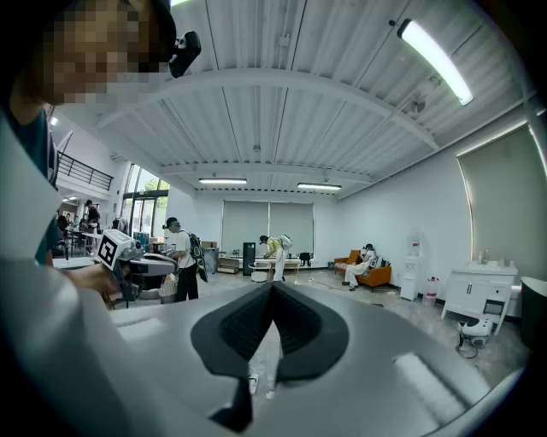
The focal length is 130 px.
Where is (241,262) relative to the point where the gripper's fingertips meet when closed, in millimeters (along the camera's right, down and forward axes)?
(-1098, 1473, 4244)

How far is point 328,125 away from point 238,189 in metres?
3.683

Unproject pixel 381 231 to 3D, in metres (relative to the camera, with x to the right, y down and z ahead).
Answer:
(2.903, 0.336, 2.850)

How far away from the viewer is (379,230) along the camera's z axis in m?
2.917

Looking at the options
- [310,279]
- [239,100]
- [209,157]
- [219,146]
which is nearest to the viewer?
[239,100]

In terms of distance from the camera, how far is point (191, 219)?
4.507 meters

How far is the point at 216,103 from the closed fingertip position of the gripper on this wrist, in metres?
2.038

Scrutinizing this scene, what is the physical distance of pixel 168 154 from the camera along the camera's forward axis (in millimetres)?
2163

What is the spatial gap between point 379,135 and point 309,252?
4.227m

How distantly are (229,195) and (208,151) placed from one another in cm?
253.2

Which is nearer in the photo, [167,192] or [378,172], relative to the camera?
[378,172]

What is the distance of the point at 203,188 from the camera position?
4.412 metres

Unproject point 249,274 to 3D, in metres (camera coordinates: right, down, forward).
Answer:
(-0.724, 1.754, 3.879)

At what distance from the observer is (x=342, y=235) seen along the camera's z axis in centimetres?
461.5

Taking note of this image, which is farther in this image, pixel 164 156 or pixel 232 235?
pixel 232 235

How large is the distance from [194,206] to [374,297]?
6153mm

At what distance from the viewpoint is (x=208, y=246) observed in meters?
4.301

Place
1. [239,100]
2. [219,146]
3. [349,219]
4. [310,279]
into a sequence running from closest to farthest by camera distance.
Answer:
[239,100]
[219,146]
[310,279]
[349,219]

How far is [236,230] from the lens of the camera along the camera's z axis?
185.33 inches

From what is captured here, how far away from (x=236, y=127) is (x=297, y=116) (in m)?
0.942

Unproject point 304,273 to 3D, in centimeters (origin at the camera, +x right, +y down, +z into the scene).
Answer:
(109.7, 188.2, 420.1)

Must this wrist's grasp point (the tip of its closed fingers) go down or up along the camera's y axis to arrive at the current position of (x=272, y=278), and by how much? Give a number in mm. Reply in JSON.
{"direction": "down", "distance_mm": 1736}

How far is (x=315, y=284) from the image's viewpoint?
3192mm

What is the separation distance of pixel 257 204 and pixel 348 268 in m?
3.703

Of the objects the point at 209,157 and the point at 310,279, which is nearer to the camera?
the point at 209,157

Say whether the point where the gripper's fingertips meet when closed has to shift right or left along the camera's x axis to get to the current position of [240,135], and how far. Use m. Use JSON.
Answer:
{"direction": "left", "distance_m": 0.532}

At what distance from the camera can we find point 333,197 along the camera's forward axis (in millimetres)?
5026
